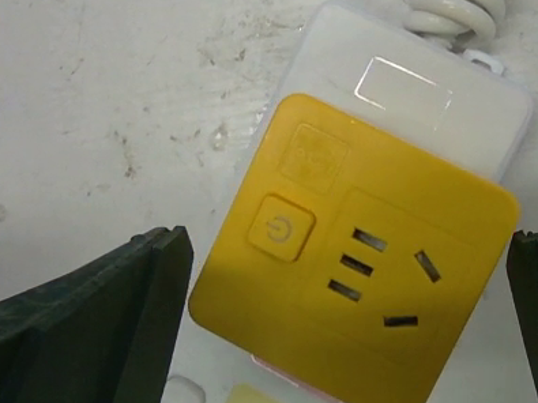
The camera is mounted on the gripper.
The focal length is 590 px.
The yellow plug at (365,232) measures 6cm across.
